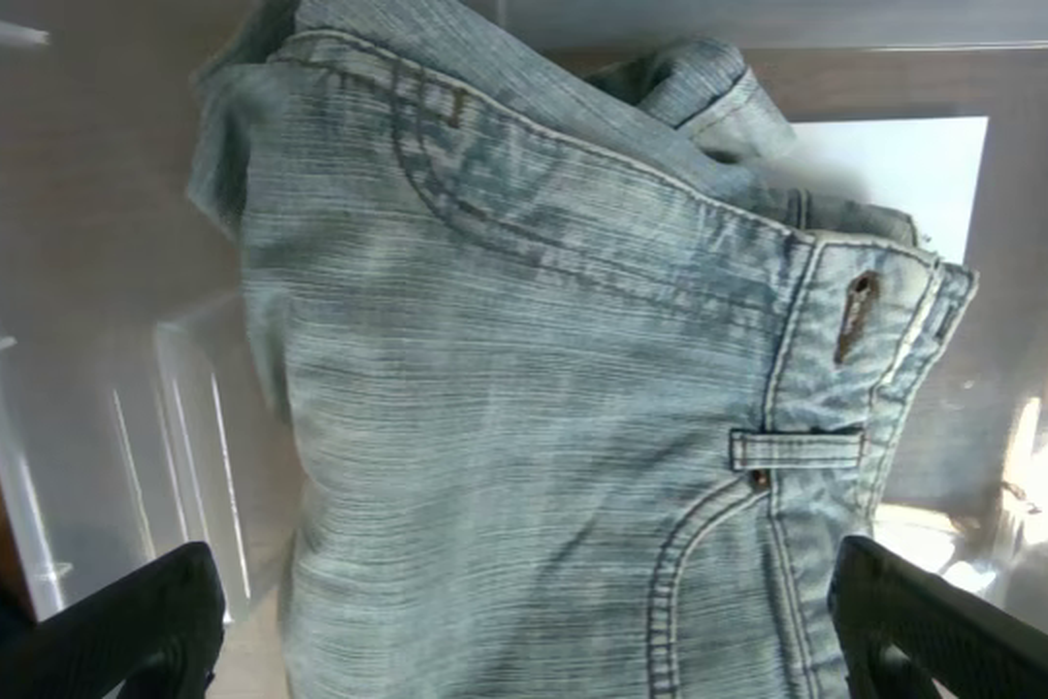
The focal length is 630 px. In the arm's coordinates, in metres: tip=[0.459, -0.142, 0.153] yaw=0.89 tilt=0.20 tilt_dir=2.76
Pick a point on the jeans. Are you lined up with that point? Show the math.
Jeans: at (596, 340)
Where the gripper would land: (549, 379)
Error right in the image ≈ 0.014 m
Error up in the image ≈ 0.011 m
Image right, in the arm's axes = (cos(yaw), sin(yaw)) = (cos(0.89), sin(0.89)) = (0.629, 0.777)
Image up, in the arm's axes = (-sin(yaw), cos(yaw)) = (-0.777, 0.629)
Move = error right × image right + error up × image up = 0.014 × (0.629, 0.777) + 0.011 × (-0.777, 0.629) = (0.000, 0.018) m
Target = tip + move = (0.459, -0.142) + (0.000, 0.018) = (0.459, -0.124) m
Distance to move = √(0.000² + 0.018²) = 0.018 m
Lined up (within 0.02 m)? 0.018 < 0.02, so yes
